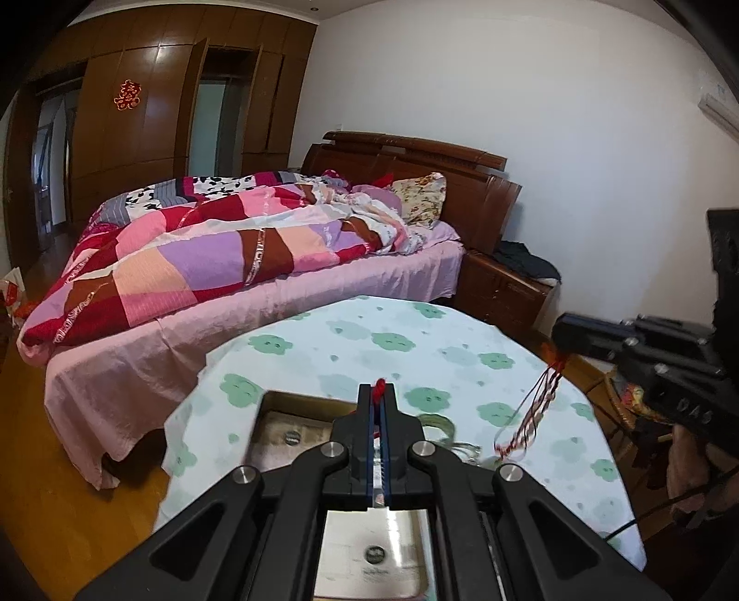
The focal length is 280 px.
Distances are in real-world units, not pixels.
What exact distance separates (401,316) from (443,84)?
2.088 m

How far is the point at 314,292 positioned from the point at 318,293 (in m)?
0.018

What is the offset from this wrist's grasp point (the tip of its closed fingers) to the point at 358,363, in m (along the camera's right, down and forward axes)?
(-0.020, 0.028, 0.271)

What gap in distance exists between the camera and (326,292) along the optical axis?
3.092 ft

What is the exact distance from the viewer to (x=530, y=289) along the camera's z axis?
4.278 ft

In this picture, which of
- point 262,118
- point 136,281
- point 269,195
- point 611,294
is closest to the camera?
point 136,281

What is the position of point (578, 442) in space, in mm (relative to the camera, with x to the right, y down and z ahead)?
(303, 182, 307)

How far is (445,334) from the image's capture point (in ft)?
1.614

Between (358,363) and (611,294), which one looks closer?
(358,363)

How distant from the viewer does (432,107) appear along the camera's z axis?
66.07 inches

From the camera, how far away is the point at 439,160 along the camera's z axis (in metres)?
1.672

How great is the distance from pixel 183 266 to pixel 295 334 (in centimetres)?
47.8

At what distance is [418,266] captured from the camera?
1.286 m

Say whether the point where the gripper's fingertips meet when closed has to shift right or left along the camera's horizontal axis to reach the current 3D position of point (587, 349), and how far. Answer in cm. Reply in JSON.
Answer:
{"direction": "right", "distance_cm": 11.3}

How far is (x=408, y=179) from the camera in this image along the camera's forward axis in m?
1.689

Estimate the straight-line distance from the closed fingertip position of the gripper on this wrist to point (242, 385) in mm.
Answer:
245

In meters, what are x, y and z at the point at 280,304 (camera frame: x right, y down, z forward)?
(-0.276, -0.042, 0.825)

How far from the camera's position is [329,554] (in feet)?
0.574

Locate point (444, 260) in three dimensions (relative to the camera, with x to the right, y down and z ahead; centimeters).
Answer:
(37.3, -30.2, 142.3)

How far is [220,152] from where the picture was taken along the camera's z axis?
110.36 inches

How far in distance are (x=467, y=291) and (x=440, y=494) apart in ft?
5.324

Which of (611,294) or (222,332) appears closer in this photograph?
(222,332)

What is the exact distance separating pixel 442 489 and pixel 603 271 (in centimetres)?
185.9

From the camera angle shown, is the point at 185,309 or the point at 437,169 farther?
the point at 437,169

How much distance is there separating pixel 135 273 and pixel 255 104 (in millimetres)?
2841

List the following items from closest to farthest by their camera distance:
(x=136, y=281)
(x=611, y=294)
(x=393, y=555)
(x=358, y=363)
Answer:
(x=393, y=555), (x=358, y=363), (x=136, y=281), (x=611, y=294)

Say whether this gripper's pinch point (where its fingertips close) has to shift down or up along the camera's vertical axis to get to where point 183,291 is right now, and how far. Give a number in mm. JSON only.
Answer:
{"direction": "up", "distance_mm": 106}
